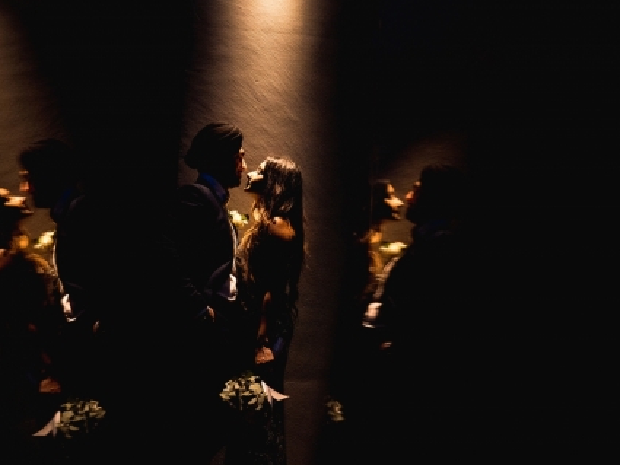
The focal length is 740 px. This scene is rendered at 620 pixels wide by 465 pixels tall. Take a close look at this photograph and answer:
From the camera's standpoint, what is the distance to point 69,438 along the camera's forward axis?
3.73 meters

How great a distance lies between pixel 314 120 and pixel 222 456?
2203mm

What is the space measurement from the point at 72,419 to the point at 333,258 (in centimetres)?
194

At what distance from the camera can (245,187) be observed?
4.51 m

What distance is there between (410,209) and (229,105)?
4.28 ft

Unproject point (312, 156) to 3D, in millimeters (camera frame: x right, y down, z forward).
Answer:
(18, -485, 4759)

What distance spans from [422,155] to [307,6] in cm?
120

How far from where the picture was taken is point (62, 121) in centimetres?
426

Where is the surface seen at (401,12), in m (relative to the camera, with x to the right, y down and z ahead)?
(0.60, -1.44, 4.90)

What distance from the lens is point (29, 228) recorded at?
402 centimetres

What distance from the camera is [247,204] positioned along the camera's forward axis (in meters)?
4.56

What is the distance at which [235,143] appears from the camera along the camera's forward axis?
4.20 meters

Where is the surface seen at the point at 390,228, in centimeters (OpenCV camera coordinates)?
(50, -3, 471)

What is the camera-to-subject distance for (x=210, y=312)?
406 centimetres

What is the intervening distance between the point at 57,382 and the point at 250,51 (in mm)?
2270

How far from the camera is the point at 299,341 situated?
4.84 metres

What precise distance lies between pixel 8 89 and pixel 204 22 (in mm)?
1231

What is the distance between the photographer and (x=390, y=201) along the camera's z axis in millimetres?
4671
